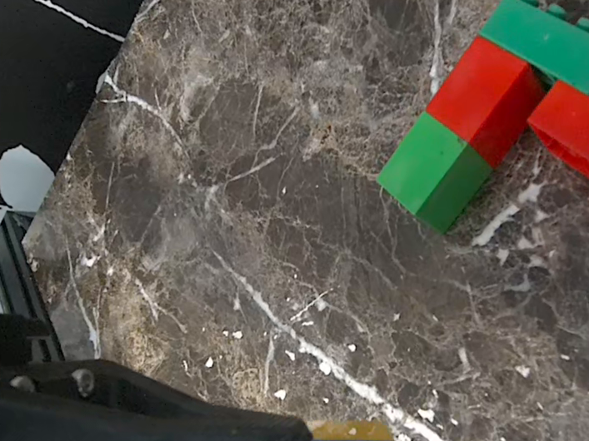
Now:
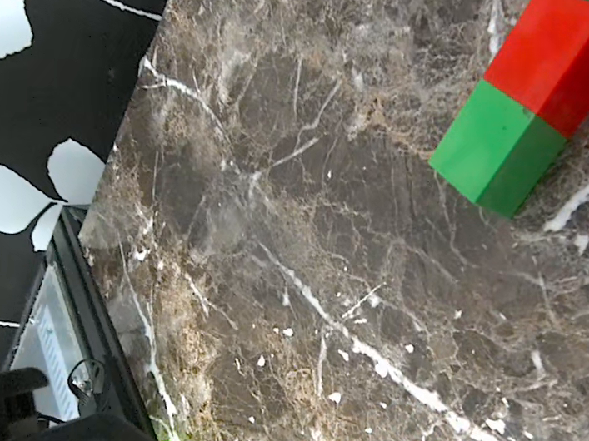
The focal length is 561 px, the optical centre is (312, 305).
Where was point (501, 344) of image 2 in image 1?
[433, 342]
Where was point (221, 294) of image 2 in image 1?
[171, 299]
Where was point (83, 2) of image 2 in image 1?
[47, 15]
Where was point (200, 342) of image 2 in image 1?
[147, 345]
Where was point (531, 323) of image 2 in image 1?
[459, 323]
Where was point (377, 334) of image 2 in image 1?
[323, 335]
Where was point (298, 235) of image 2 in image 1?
[252, 245]
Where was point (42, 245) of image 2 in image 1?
out of view
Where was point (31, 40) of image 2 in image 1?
out of view
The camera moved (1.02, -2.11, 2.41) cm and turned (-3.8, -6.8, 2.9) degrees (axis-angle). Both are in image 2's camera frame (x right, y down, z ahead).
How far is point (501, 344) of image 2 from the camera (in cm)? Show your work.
In image 1: (433, 342)
Lens distortion: small
Without the rotation = (433, 342) rotated by (3.8, 6.8, -2.9) degrees = (505, 297)
Parallax in y = 297 − 344 = -47 px
Pixels from centre = 297 − 305 = -8 px
Depth = (focal length × move down − pixels from centre × move ahead) / parallax = (561 × (-2.11) − (-8) × 2.41) / (-47) = (-1183.71 − (-19.28)) / (-47) = -1164.43 / (-47) = 24.8 cm
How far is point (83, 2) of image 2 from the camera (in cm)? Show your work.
In image 1: (47, 15)
Lens distortion: small, but non-square pixels can throw off triangulation
Depth by eye ≈ 53.1 cm
